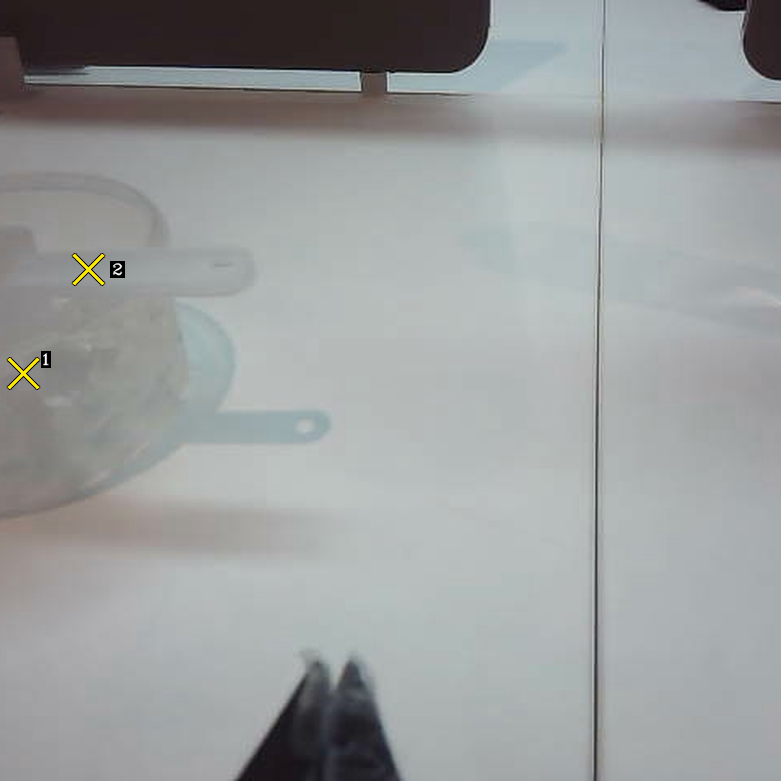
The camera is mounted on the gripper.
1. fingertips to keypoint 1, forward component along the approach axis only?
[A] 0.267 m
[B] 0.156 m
[B]
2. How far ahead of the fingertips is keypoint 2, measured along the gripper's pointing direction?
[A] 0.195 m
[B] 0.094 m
[A]
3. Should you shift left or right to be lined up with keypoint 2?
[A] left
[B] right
[A]
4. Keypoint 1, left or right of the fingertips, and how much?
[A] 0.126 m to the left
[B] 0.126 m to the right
[A]
